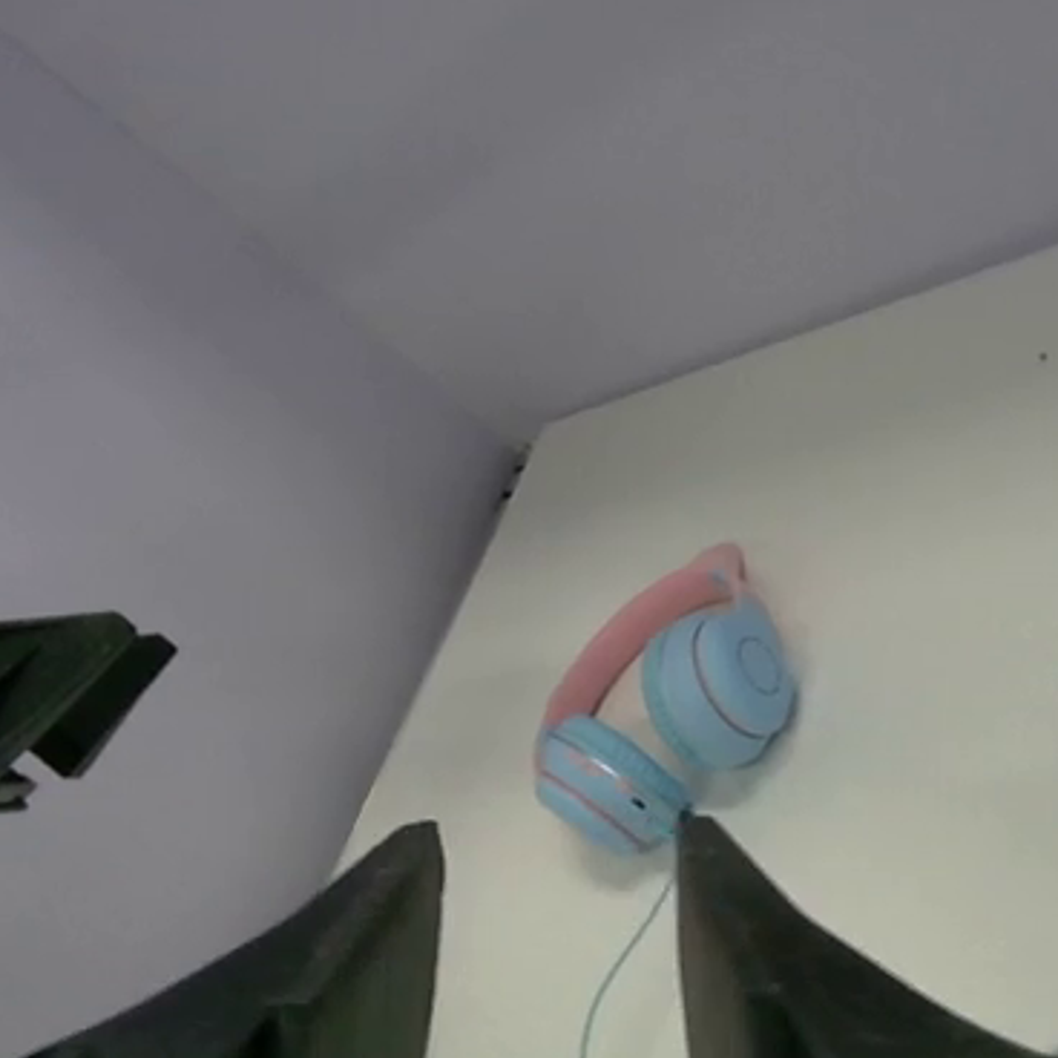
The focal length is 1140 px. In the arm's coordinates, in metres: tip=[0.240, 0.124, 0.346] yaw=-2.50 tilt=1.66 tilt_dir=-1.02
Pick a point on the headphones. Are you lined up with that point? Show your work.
Headphones: pixel (679, 714)
Going straight down, the gripper lands: below the image
Error right in the image ≈ -0.160 m
Error up in the image ≈ 0.325 m
Image right, in the arm's axes = (cos(yaw), sin(yaw)) = (cos(-2.50), sin(-2.50)) = (-0.801, -0.598)
Image up, in the arm's axes = (-sin(yaw), cos(yaw)) = (0.598, -0.801)
Move = error right · image right + error up · image up = -0.160 · (-0.801, -0.598) + 0.325 · (0.598, -0.801) = (0.323, -0.165) m
New position = tip + move = (0.240, 0.124) + (0.323, -0.165) = (0.563, -0.041) m
Distance to move = √(0.323² + (-0.165)²) = 0.363 m
Lined up (within 0.02 m)? 0.363 ≥ 0.02, so no
